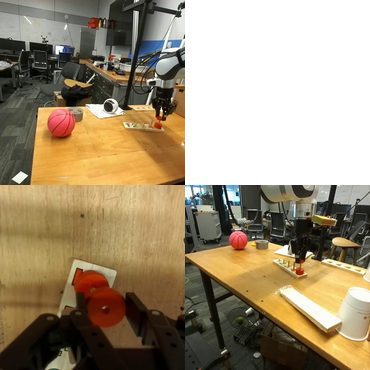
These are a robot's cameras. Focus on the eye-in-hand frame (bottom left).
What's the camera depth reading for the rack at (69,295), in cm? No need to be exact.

23cm

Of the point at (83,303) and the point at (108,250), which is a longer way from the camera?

the point at (108,250)

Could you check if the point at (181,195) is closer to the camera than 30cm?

yes

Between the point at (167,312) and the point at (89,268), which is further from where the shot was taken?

the point at (167,312)

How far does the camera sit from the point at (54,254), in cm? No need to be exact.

22cm

